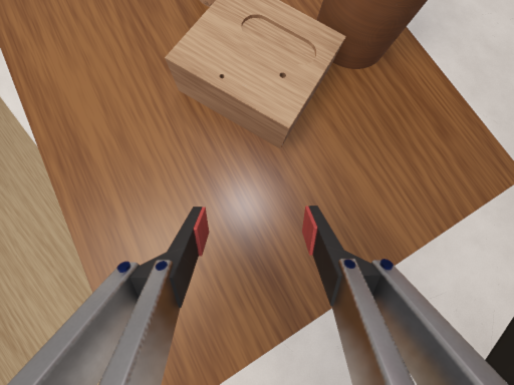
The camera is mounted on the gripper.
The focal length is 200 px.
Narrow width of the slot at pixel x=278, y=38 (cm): 3
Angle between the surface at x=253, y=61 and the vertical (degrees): 90
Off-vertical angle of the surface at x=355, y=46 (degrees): 1
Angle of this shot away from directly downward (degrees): 13
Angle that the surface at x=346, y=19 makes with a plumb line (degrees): 1
